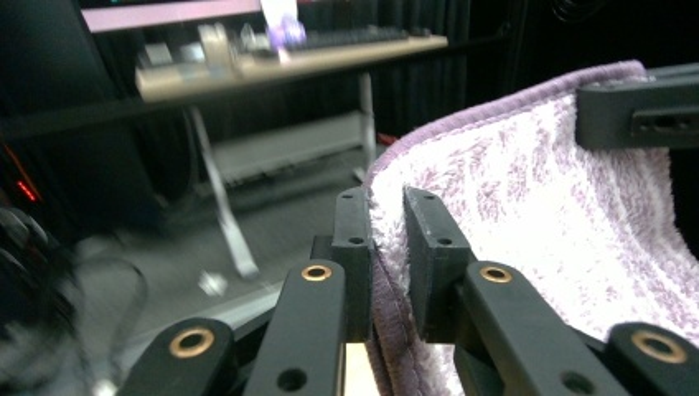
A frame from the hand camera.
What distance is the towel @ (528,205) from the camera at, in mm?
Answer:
Close to 133 millimeters.
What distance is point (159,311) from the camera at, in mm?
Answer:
Close to 1254 millimeters.
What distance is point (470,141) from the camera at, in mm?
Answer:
Close to 127 millimeters.
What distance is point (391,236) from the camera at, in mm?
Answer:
Close to 94 millimeters.
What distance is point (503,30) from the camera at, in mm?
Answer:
Close to 1240 millimeters.
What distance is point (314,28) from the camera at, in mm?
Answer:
Close to 1552 millimeters.
